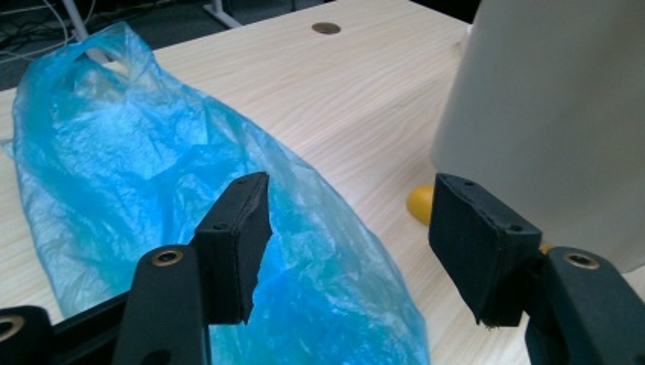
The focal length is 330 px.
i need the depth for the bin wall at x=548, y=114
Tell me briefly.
The estimated depth of the bin wall at x=548, y=114 from the camera is 159mm.

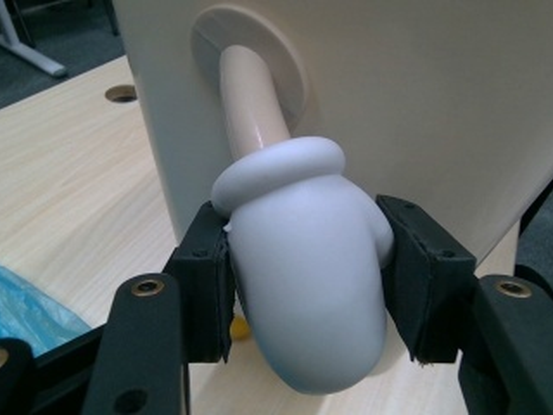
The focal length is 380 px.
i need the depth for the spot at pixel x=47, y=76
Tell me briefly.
The estimated depth of the spot at pixel x=47, y=76 from the camera is 1673mm.

